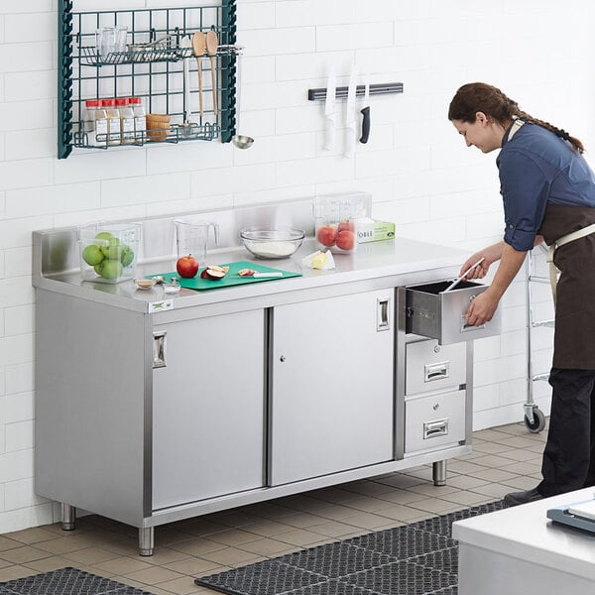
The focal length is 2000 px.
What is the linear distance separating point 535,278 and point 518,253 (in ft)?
7.60

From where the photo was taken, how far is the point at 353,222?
7989 mm

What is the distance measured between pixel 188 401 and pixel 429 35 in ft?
8.43

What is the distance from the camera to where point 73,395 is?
276 inches

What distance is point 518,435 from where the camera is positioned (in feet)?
30.4

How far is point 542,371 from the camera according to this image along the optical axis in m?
9.76

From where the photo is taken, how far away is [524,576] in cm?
364

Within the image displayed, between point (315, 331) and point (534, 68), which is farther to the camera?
point (534, 68)

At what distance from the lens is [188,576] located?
661cm

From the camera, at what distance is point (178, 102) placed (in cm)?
755

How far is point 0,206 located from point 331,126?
1.82 meters

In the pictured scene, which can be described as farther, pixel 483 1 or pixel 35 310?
pixel 483 1

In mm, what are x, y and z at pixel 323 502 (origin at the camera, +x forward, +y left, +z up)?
(7835, -103, -802)

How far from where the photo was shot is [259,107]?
7.90 metres

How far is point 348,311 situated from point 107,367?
1.04 metres

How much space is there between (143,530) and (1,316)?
914mm

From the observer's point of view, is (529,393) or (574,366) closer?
(574,366)

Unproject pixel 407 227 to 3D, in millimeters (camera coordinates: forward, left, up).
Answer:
(8784, -481, 307)

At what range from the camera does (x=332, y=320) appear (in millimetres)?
7330

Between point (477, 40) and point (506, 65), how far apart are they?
252mm

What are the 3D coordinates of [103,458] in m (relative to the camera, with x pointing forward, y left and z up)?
(6.90, 0.67, -0.56)
